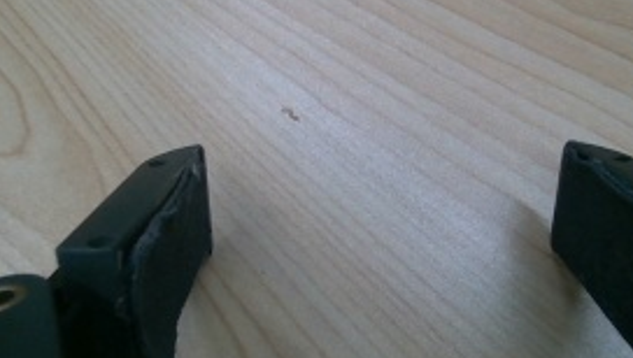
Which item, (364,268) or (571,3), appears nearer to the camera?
(364,268)

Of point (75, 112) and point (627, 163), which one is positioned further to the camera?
point (75, 112)

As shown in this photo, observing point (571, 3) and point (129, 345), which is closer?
point (129, 345)

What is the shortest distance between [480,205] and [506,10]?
5.9 centimetres

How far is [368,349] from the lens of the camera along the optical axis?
0.320 ft

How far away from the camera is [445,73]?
0.406 ft

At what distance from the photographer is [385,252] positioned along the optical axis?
105 mm

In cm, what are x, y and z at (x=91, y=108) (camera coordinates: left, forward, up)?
(5.4, 12.3, 1.7)

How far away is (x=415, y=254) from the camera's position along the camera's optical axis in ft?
0.344

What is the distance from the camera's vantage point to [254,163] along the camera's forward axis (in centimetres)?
11.5

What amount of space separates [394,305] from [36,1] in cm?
12.5

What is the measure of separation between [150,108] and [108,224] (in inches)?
2.43

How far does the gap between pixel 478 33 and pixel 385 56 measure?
0.086 ft

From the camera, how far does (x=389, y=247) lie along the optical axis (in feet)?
0.346

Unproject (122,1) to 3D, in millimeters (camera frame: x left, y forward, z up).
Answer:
(53, 138, 49)

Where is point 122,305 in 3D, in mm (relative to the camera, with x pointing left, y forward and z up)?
(23, 63, -15)

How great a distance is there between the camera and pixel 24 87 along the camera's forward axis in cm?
12.7

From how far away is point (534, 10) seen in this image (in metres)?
0.131

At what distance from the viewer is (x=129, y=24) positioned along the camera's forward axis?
134 millimetres

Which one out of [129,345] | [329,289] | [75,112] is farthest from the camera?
[75,112]

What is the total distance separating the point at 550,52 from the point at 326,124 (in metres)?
0.062

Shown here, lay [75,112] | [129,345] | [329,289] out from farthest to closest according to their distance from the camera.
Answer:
[75,112], [329,289], [129,345]
